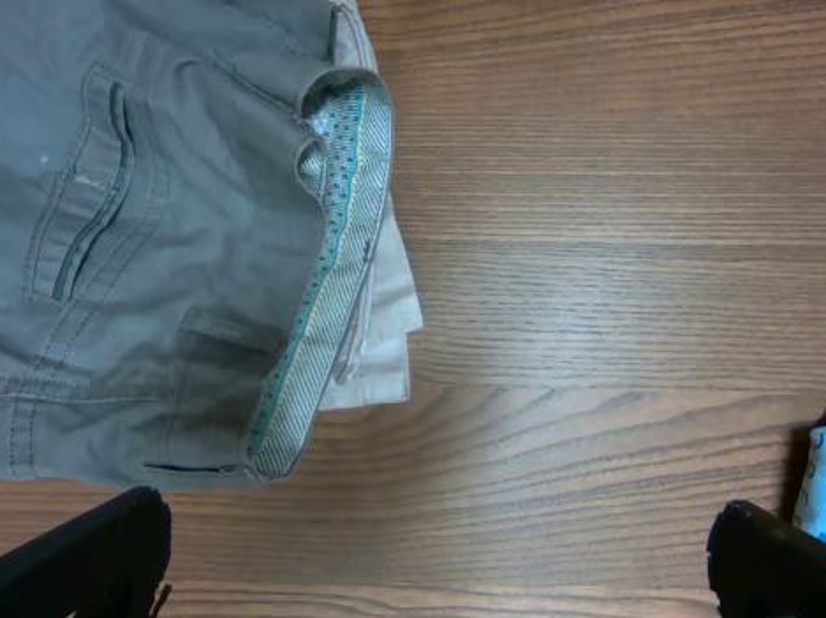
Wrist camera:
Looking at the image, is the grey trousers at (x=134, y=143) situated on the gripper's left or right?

Easy: left.

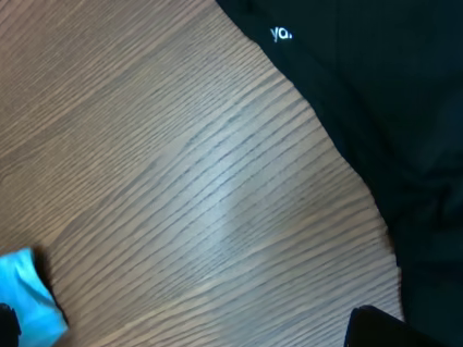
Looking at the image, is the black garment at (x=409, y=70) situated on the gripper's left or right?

Easy: right.

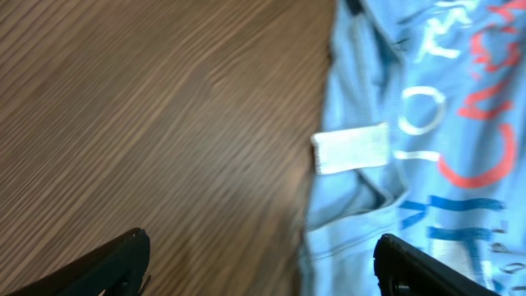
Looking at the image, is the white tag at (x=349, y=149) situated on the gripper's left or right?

Easy: right.

